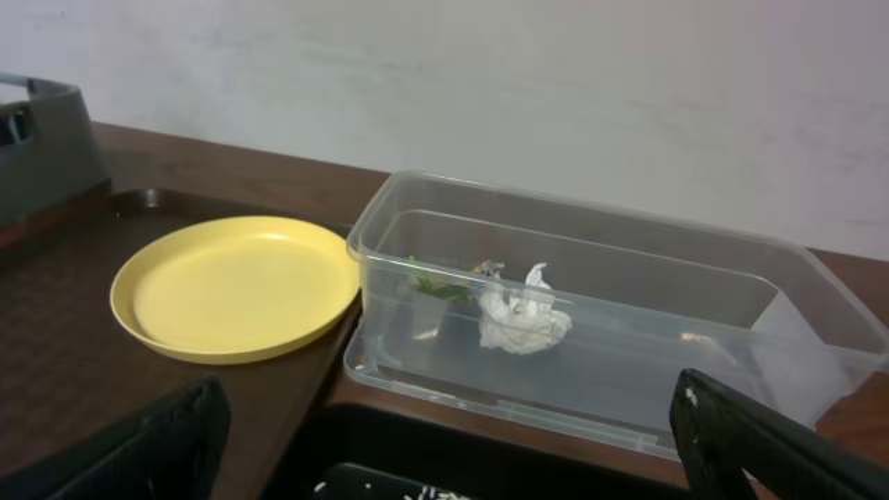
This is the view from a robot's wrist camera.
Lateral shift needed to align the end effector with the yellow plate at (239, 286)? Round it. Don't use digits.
left: seventeen centimetres
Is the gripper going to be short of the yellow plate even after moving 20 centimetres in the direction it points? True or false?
true
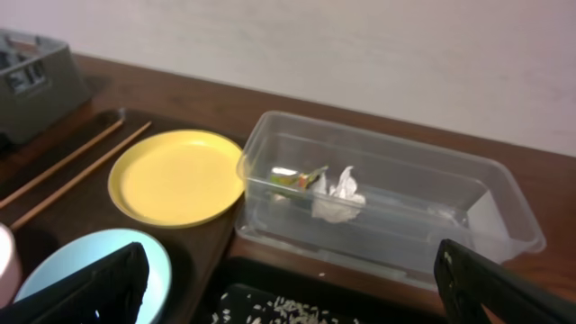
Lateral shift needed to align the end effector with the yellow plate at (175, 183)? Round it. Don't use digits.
left: sixteen centimetres
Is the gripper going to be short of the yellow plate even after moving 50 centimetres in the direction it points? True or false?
false
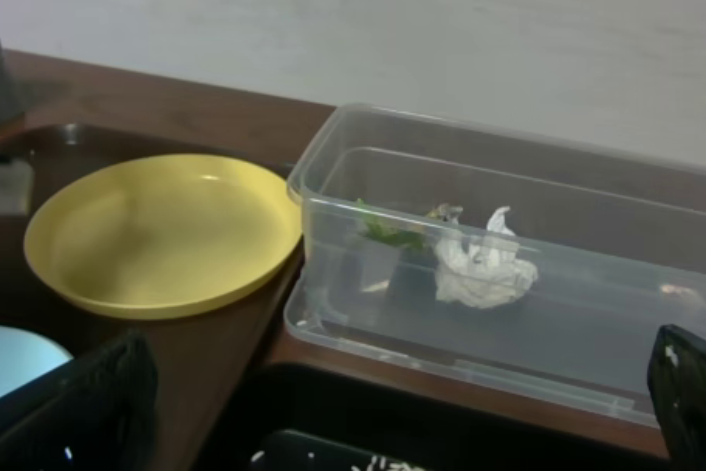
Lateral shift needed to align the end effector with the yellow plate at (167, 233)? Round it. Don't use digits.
left: seventeen centimetres
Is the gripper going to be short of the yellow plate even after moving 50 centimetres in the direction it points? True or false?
false
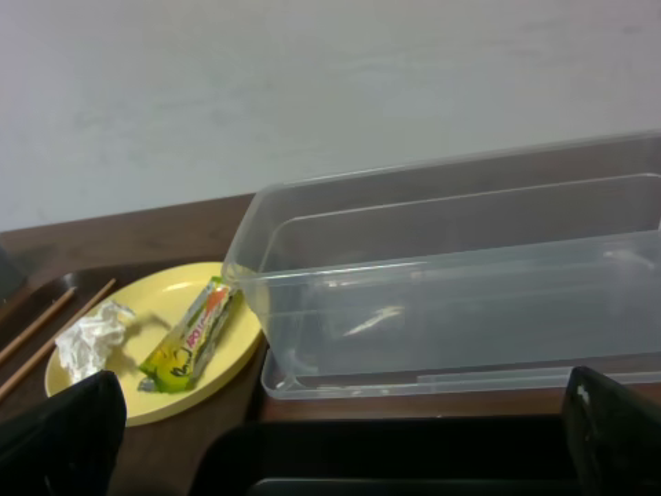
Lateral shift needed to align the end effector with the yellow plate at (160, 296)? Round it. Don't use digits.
left: seventeen centimetres
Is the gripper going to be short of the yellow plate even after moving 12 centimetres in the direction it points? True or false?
true
